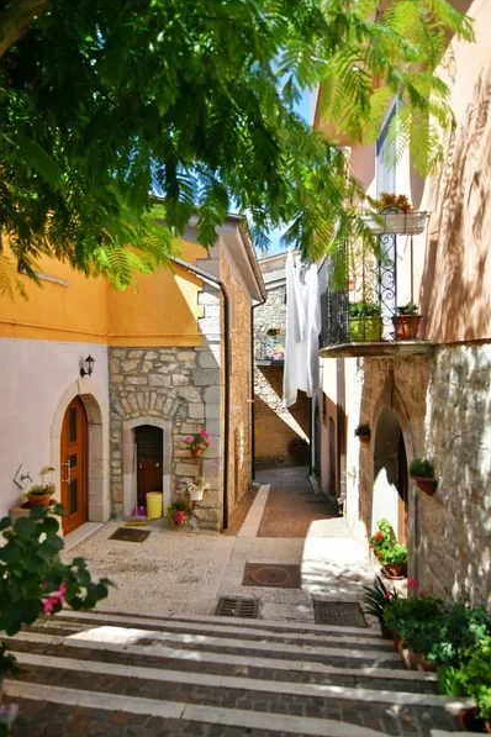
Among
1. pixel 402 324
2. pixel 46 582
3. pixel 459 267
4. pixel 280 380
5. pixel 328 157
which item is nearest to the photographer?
pixel 46 582

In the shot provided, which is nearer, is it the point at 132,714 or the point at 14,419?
the point at 132,714

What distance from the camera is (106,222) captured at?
318cm

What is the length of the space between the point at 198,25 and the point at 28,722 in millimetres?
3084

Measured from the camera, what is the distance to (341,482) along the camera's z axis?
10378mm

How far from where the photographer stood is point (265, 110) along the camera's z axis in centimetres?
198

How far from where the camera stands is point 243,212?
3.04m

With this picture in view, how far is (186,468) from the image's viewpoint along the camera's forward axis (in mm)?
8229

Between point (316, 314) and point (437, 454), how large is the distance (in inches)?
326

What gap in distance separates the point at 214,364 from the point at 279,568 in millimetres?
3392

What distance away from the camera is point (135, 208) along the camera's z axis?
220 cm

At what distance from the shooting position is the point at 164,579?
20.7 feet

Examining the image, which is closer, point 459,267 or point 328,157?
point 328,157

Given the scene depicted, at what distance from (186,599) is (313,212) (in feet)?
16.1

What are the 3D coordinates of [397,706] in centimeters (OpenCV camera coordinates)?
(82, 181, 256)

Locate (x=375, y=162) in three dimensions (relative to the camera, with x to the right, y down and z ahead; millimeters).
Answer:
(1837, -2909, 6746)

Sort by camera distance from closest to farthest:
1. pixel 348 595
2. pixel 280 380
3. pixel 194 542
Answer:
pixel 348 595 → pixel 194 542 → pixel 280 380

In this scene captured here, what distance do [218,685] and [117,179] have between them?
2.81 meters

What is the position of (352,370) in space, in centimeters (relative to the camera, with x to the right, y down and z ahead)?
(200, 5, 896)

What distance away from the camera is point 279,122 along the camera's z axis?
6.88 ft

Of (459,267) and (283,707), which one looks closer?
(283,707)

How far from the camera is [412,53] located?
89.5 inches

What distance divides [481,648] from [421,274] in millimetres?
3170
